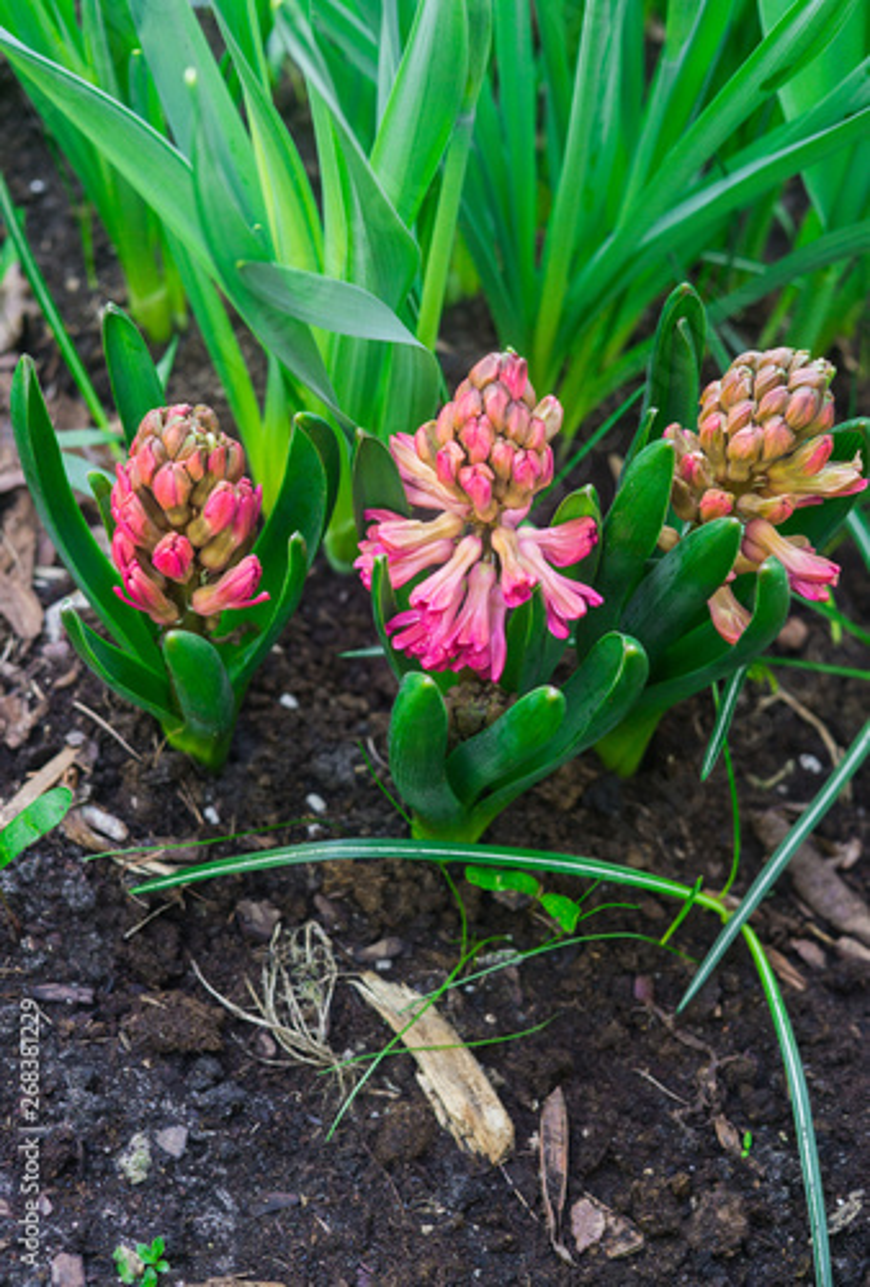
Operator: What gripper opening do I need for the wood chip on soil at (444,1069)?
Robot: About 1.7 cm.
Operator: the hyacinth flower bud at (477,523), width
Robot: About 5.8 cm.
Operator: Looking at this photo, what's the depth of the green hyacinth leaf at (70,518)?
Robot: About 50.3 cm.
